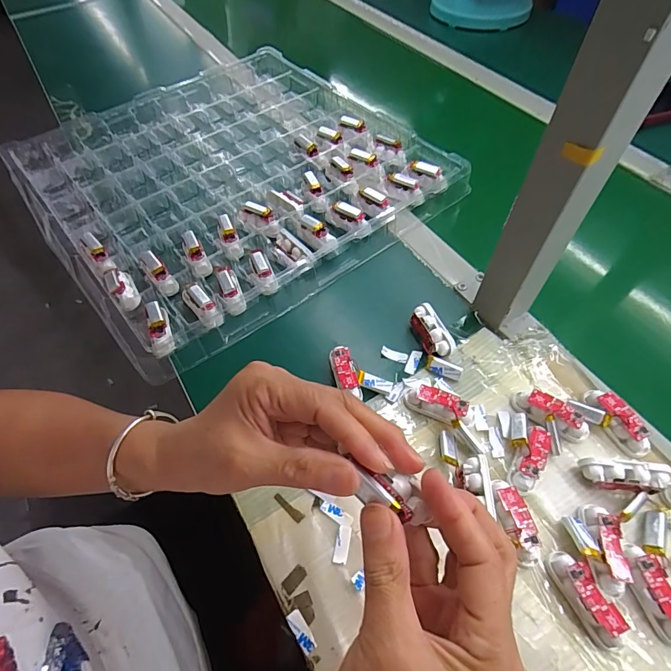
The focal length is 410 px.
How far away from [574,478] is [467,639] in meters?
0.221

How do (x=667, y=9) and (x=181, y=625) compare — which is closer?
(x=667, y=9)

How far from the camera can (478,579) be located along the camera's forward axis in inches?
6.94

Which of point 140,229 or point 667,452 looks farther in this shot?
point 140,229

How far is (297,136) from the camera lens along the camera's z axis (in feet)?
1.923

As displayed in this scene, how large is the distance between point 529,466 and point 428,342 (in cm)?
13.7

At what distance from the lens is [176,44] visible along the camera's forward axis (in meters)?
1.089

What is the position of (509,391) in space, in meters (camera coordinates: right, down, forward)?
(0.161, 0.053, 0.387)

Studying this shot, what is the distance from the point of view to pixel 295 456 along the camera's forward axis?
0.202m

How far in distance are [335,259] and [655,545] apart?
1.253 ft

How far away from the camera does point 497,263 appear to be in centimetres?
40.0

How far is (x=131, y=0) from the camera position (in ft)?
3.342

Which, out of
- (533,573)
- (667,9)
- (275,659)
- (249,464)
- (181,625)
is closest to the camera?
(249,464)

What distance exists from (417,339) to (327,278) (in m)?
0.121

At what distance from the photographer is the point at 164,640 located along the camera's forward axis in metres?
0.322

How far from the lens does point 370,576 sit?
182mm

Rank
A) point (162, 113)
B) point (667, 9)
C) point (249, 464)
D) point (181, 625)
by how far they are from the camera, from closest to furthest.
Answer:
point (249, 464) → point (667, 9) → point (181, 625) → point (162, 113)

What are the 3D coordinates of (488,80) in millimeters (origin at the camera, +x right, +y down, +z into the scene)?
(307, -510, 875)

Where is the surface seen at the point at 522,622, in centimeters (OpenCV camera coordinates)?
(12.9, 19.9, 28.0)

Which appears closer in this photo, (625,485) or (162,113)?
(625,485)

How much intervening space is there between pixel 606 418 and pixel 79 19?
1.304 metres

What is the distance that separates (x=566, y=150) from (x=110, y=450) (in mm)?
367

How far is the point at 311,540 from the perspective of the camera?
30.7 centimetres
